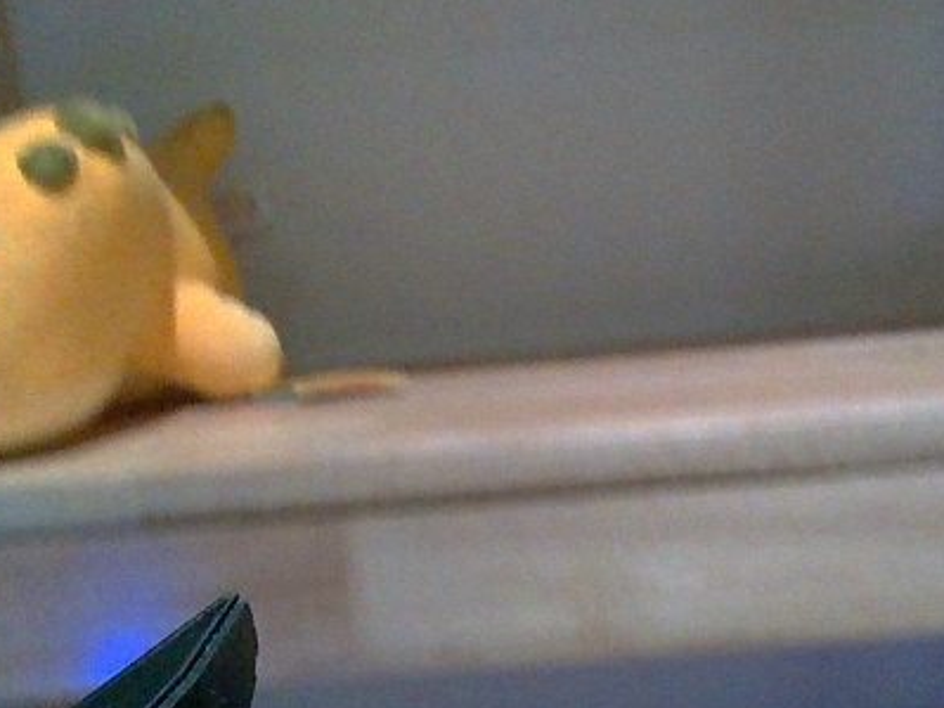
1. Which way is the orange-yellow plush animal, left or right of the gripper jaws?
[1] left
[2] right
1
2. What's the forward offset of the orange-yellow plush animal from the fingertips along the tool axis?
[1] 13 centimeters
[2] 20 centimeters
2
